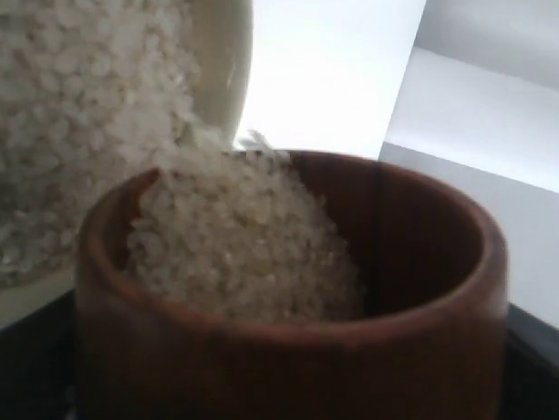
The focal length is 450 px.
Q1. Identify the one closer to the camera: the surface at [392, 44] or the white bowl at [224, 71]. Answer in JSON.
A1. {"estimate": "white bowl at [224, 71]"}

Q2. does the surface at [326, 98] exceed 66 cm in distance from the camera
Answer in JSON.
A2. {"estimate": false}

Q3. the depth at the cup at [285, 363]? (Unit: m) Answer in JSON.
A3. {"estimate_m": 0.057}

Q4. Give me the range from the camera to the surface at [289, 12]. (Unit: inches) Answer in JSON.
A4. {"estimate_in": 9.2}

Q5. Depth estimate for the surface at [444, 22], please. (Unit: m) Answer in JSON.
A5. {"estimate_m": 0.392}

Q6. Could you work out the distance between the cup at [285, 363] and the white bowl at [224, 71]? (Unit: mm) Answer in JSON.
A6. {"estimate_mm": 100}

